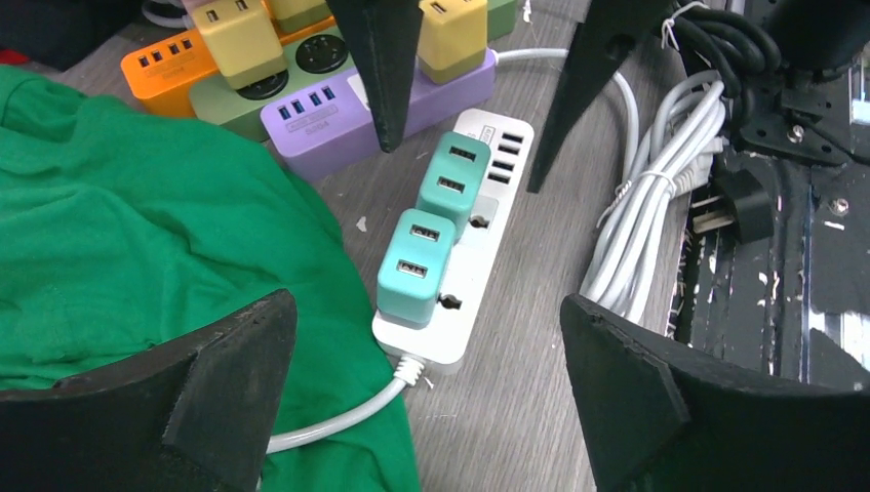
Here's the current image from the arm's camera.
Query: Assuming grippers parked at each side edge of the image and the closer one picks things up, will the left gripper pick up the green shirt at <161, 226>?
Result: yes
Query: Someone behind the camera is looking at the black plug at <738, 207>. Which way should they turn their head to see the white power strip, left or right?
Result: left
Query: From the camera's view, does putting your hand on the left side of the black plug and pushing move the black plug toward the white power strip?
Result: no
